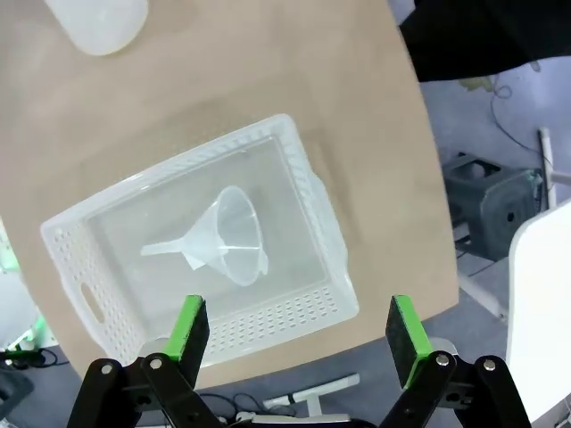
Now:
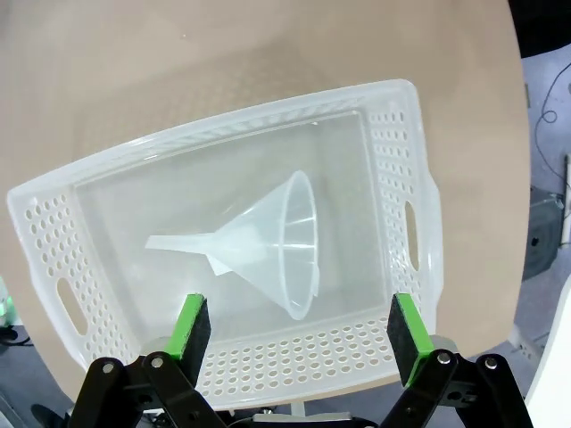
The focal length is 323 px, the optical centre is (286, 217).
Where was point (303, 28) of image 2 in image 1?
[226, 83]
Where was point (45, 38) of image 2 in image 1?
[47, 112]
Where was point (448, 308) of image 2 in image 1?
[383, 276]
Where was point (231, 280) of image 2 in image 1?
[206, 271]
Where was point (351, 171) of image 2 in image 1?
[276, 180]
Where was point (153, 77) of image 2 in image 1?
[130, 134]
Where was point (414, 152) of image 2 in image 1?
[301, 161]
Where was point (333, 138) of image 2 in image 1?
[259, 159]
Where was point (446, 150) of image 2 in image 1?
[350, 151]
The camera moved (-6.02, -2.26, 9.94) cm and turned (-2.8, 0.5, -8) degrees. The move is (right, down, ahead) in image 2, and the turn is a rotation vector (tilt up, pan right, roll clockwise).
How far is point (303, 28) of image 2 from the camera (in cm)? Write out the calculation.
Same point in image 1: (226, 83)
Lens distortion: too large to triangulate
Depth by eye ≈ 22.4 cm
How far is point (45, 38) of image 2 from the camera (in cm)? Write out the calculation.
Same point in image 1: (47, 112)
Lens distortion: too large to triangulate
Depth by eye ≈ 20.4 cm
